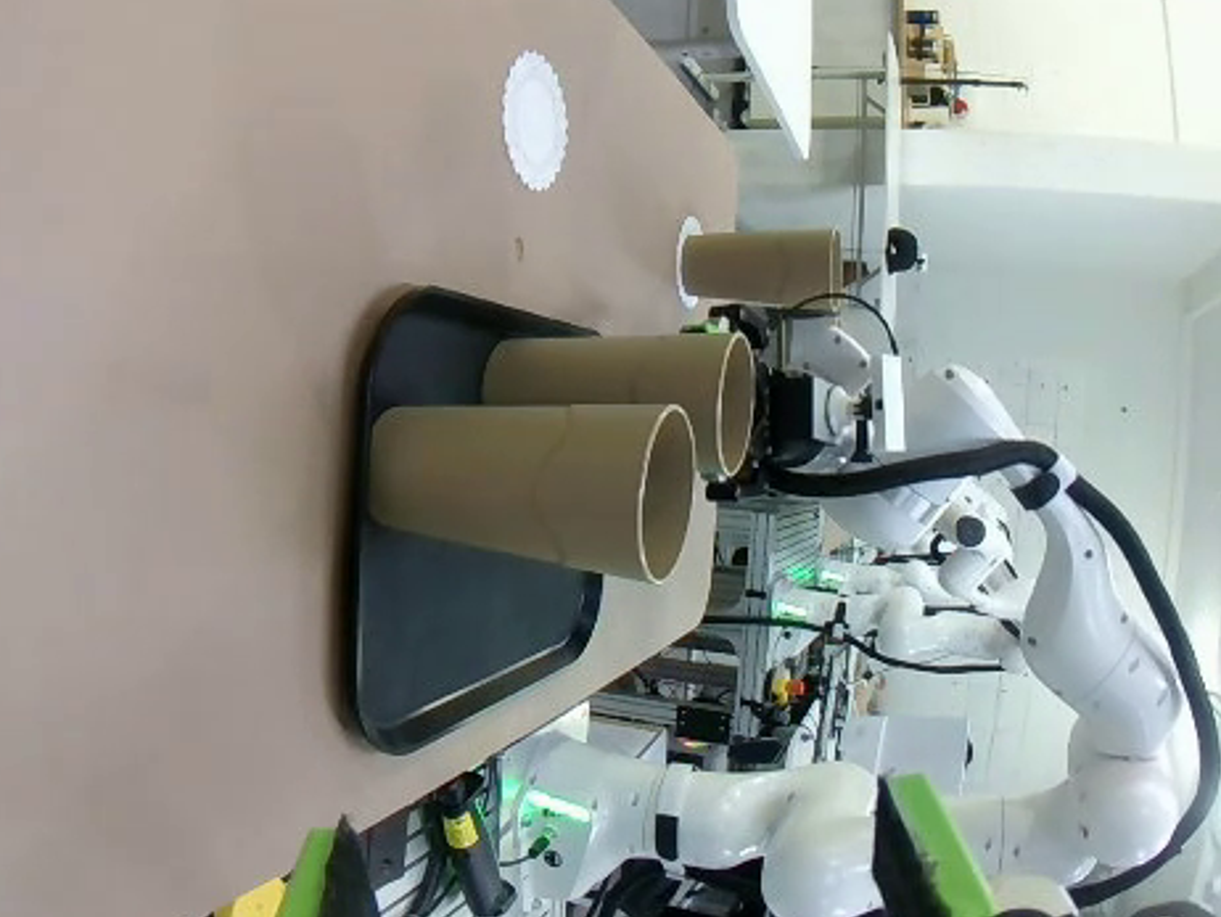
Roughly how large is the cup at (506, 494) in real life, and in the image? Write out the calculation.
Real span ≈ 16.8 cm
Endpoints: (368, 494), (691, 494)
Span in the image = 691 - 368 = 323 px
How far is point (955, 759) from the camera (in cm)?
237.2
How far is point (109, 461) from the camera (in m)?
0.329
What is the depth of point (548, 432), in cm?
44.7
